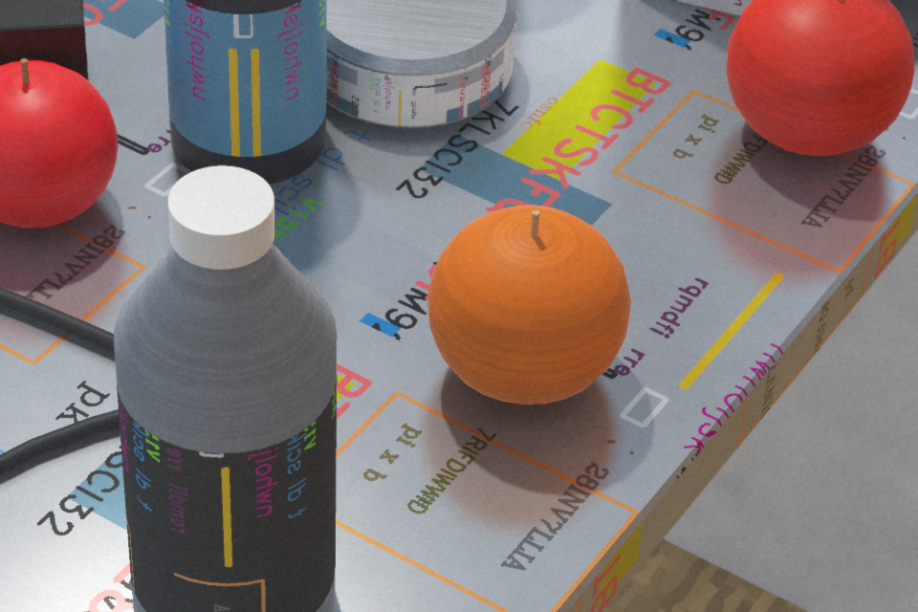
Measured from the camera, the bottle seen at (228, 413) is 75.7 cm away.
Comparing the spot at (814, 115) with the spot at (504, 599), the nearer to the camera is the spot at (504, 599).
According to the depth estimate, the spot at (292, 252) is 98.7 cm from the camera.
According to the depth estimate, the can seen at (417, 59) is 101.9 cm from the camera.
